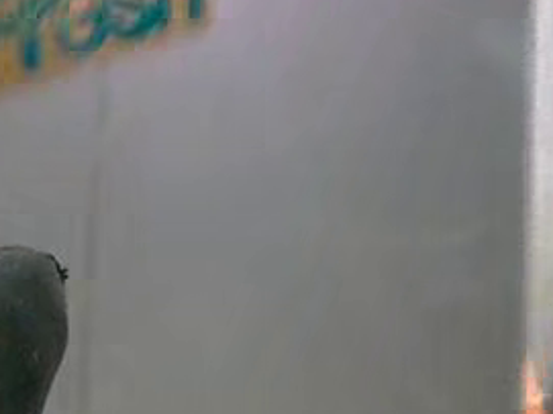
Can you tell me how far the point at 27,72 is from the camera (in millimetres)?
295

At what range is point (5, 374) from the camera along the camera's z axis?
0.264 feet

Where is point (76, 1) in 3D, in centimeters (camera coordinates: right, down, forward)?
(-7.2, -7.4, 30.1)

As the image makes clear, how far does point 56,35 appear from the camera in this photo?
11.78 inches

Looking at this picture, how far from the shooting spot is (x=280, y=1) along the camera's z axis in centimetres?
37.2

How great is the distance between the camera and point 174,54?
1.115 feet

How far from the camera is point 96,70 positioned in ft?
1.04

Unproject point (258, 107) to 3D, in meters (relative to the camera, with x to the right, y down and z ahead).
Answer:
(-0.009, -0.045, 0.380)

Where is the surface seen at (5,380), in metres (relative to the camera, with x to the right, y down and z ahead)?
(-0.027, 0.017, 0.081)

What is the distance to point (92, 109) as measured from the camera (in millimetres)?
319

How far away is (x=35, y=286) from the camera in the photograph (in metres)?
0.09

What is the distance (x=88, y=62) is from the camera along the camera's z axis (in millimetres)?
312
